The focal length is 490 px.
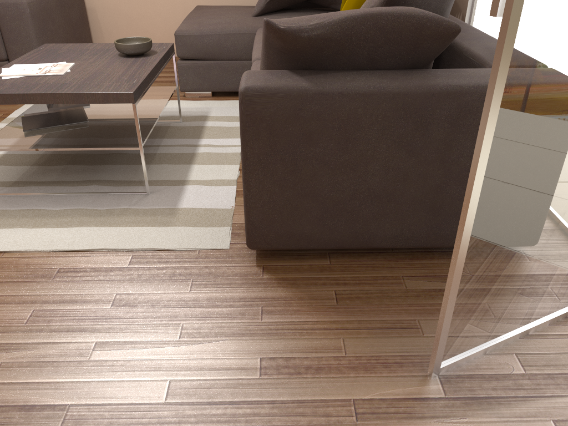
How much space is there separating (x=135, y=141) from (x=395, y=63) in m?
1.40

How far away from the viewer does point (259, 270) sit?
206 cm

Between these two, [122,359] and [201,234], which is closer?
[122,359]

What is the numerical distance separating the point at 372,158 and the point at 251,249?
0.69 m

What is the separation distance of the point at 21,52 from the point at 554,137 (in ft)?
12.9

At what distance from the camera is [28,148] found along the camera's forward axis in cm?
249

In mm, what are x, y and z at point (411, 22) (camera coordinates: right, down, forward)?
(453, -679, 1752)

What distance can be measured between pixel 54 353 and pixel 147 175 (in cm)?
134

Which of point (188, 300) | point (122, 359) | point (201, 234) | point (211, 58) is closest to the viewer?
point (122, 359)

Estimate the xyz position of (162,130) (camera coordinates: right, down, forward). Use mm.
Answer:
(-845, -571, 3412)

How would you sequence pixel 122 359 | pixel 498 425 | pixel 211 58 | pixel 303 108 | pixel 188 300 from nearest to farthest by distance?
pixel 498 425 < pixel 122 359 < pixel 303 108 < pixel 188 300 < pixel 211 58

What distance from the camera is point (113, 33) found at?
5.19m

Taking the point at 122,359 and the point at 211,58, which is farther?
the point at 211,58

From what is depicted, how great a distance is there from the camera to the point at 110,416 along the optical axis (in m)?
1.45

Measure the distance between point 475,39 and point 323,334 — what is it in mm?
1641

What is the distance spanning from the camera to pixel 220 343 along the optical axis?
1701 millimetres

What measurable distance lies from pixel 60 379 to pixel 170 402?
14.9 inches

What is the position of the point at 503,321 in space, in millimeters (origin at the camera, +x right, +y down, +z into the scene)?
(727, 361, 1630)

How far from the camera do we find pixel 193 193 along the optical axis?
264 cm

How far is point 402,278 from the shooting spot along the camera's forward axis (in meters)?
2.01

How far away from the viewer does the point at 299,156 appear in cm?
185

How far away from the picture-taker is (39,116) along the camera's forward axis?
9.31 feet

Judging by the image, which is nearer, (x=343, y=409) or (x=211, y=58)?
(x=343, y=409)
